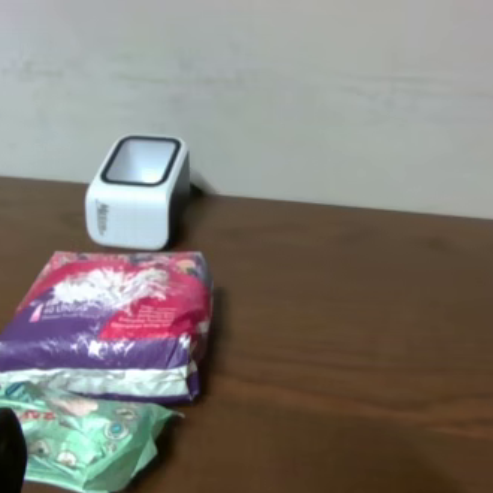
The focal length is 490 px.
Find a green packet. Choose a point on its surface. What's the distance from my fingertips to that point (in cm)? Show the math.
Where the fingertips would meet: at (256, 445), depth ≈ 9.5 cm
Green packet: at (90, 435), depth ≈ 25.3 cm
Forward = object depth - fingertip depth = 25.3 - 9.5 = 15.8 cm
Right of the fingertips ≈ -8.7 cm
Down from the fingertips ≈ 5.4 cm
Distance = √(forward² + right² + down²) = √(15.8² + (-8.7)² + 5.4²) = 18.8 cm
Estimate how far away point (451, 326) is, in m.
0.404
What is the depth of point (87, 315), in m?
0.305
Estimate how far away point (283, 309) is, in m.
0.421
